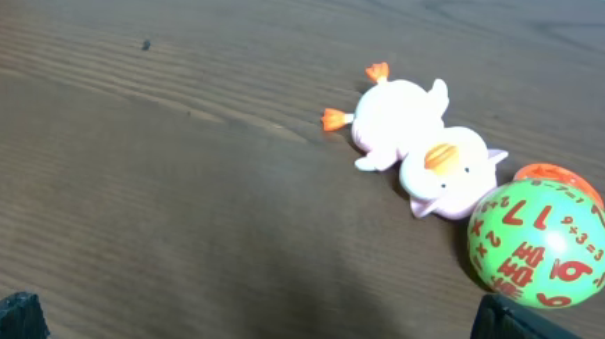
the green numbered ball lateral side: Right
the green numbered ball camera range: 20.6cm
